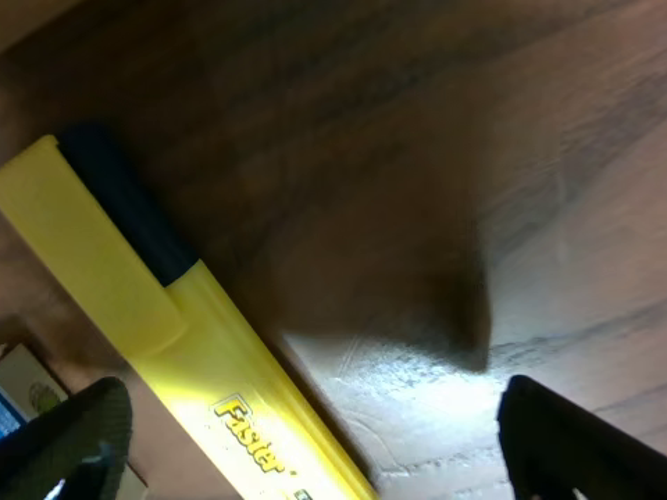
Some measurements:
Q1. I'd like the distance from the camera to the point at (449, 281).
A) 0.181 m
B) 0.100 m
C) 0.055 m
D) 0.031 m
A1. B

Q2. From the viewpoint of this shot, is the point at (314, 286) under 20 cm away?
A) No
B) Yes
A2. B

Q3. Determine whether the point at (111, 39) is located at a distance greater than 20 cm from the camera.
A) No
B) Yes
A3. A

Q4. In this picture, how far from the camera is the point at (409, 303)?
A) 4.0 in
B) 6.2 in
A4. A

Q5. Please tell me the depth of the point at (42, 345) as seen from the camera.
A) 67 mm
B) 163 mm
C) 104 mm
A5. C

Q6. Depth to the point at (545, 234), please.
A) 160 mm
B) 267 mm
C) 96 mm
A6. C

